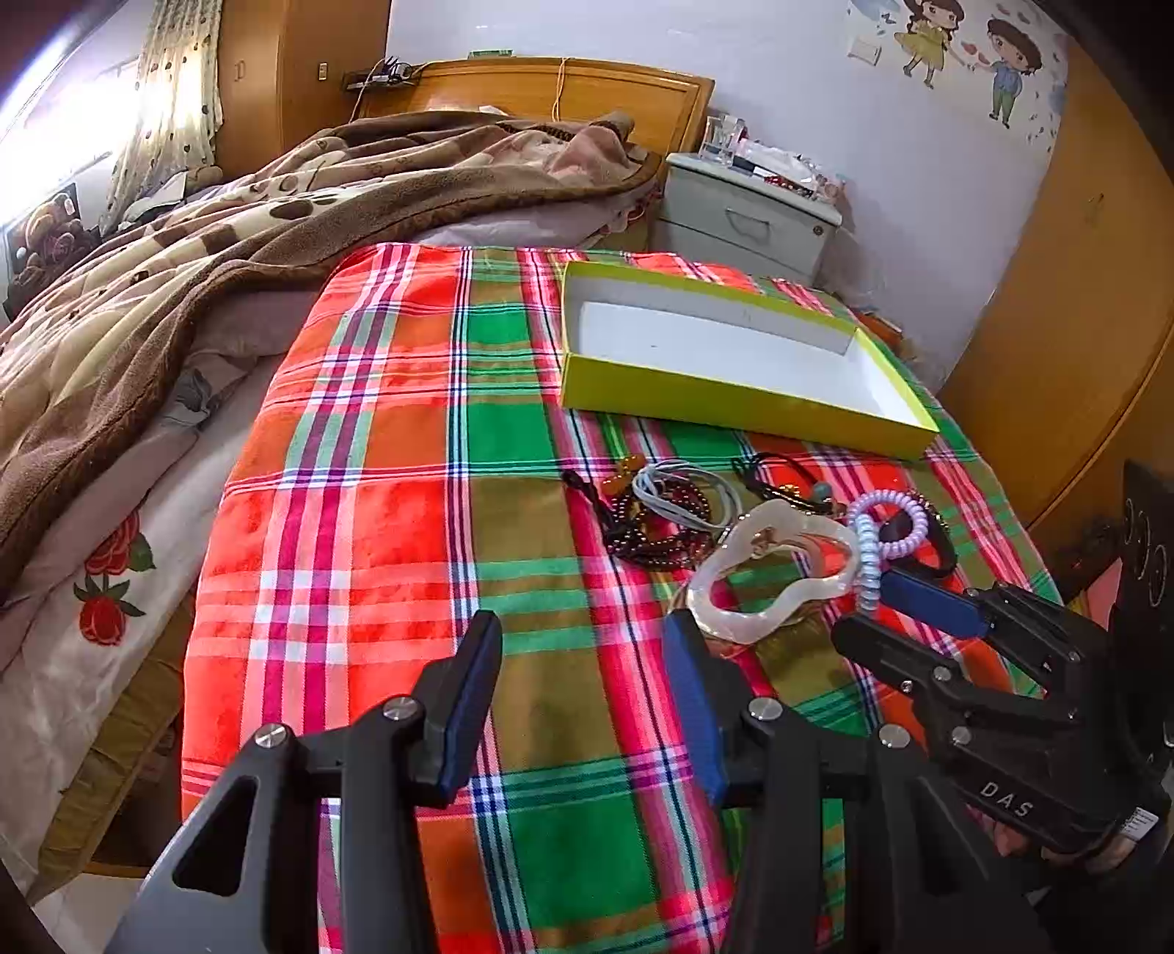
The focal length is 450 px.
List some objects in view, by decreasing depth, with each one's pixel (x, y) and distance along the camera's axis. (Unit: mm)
white nightstand: [710, 211]; 810 mm
yellow-green cardboard box: [637, 341]; 300 mm
dark beaded bracelet: [623, 524]; 194 mm
purple spiral hair tie: [906, 546]; 193 mm
white hair claw clip: [774, 525]; 168 mm

